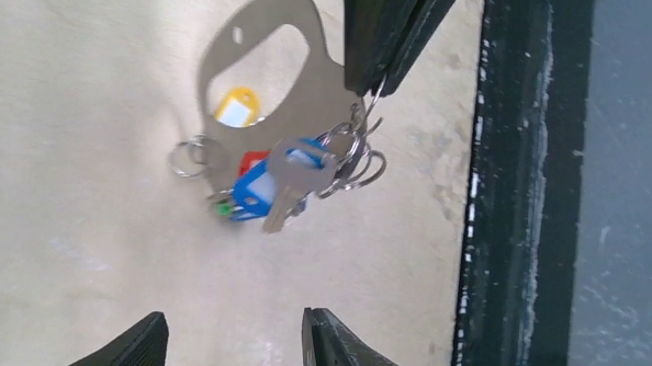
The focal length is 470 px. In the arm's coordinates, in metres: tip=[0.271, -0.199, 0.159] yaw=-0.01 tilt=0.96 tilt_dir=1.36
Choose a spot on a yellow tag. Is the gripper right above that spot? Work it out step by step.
Yellow tag: at (237, 111)
Going straight down, the gripper lands at: (184, 302)
Offset right in the picture: about 0.031 m
Offset up in the picture: about 0.122 m
Picture right, in the arm's axes = (cos(yaw), sin(yaw)) = (cos(-0.01), sin(-0.01)) = (1.000, -0.010)
Picture up, in the arm's axes = (-sin(yaw), cos(yaw)) = (0.010, 1.000)
Move = offset right * picture right + offset up * picture up = 0.031 * (1.000, -0.010) + 0.122 * (0.010, 1.000) = (0.032, 0.122) m
Target = tip + move = (0.271, -0.199) + (0.032, 0.122) = (0.303, -0.077) m
Length of the move = sqrt(0.032^2 + 0.122^2) = 0.126 m
Lined up (within 0.02 m)? 0.126 >= 0.02, so no
